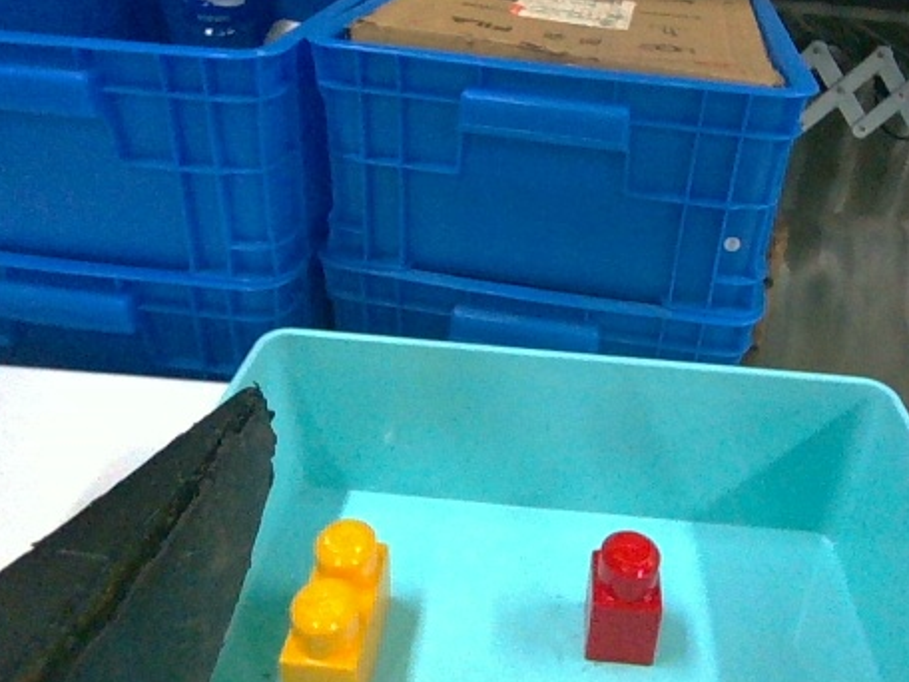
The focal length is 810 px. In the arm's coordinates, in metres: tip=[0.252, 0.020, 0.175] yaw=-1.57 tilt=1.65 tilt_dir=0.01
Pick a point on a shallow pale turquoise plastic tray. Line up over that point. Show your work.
Shallow pale turquoise plastic tray: at (557, 411)
Spot straight below the gripper: below the image
Error right in the image ≈ 0.009 m
Error up in the image ≈ 0.252 m
Image right, in the arm's axes = (cos(yaw), sin(yaw)) = (cos(-1.57), sin(-1.57)) = (0.001, -1.000)
Image up, in the arm's axes = (-sin(yaw), cos(yaw)) = (1.000, 0.001)
Move = error right × image right + error up × image up = 0.009 × (0.001, -1.000) + 0.252 × (1.000, 0.001) = (0.252, -0.009) m
New position = tip + move = (0.252, 0.020) + (0.252, -0.009) = (0.504, 0.011) m
Distance to move = √(0.252² + (-0.009)²) = 0.252 m
Already lined up (within 0.02 m)? 0.252 ≥ 0.02, so no
